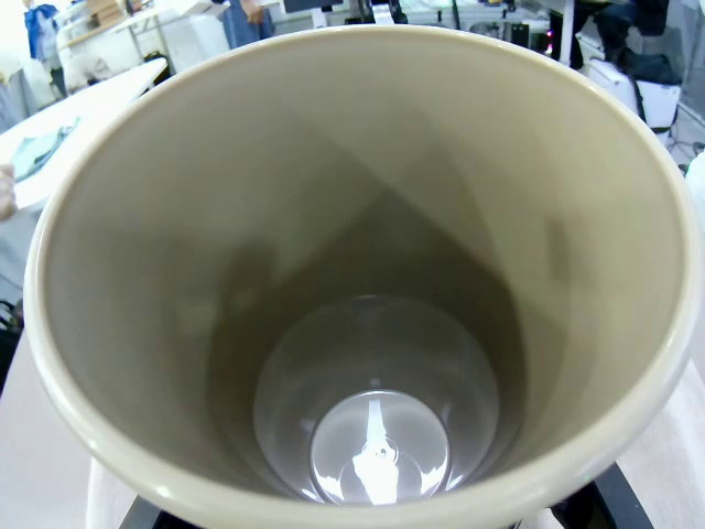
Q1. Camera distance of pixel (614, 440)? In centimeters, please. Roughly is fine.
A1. Its depth is about 5 cm.

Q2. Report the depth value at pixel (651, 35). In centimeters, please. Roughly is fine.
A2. Around 149 cm.

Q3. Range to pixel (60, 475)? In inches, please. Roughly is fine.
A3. Roughly 7 in.

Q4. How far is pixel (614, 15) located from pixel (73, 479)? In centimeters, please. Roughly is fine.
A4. Estimated: 246 cm.

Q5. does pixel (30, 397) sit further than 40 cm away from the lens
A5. no

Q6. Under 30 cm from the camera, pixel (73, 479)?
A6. yes

